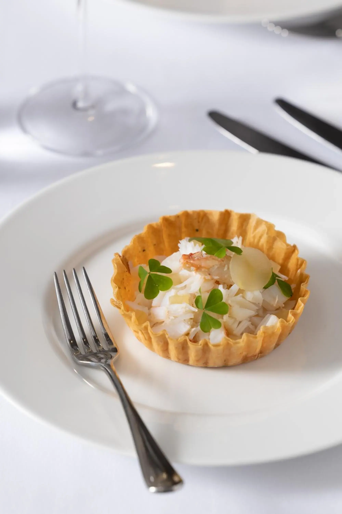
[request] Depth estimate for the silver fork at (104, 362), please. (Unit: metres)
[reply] Approx. 0.523 metres
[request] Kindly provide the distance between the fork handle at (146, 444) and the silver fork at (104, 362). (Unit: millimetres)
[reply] Approx. 71 millimetres
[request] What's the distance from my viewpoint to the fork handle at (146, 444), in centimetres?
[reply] Approx. 46.7 centimetres
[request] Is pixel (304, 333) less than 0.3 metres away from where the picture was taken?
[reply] No
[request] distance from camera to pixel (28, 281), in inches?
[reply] Approx. 23.0 inches
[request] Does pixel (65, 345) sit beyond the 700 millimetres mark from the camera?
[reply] No
